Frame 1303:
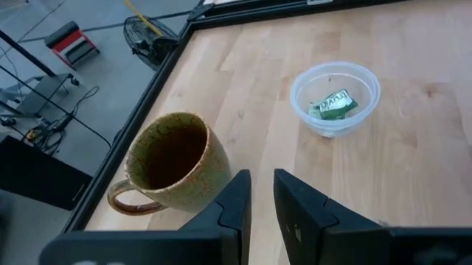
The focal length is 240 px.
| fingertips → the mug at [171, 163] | 220 mm |
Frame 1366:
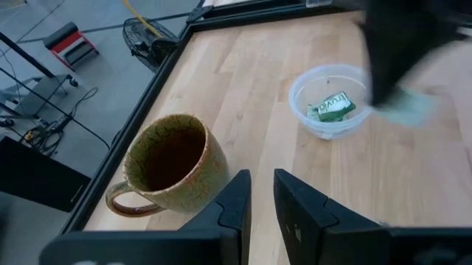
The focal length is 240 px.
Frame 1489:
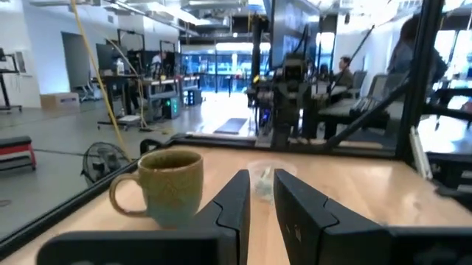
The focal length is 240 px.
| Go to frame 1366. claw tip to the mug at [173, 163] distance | 222 mm |
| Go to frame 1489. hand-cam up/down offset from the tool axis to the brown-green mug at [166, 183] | down 129 mm |
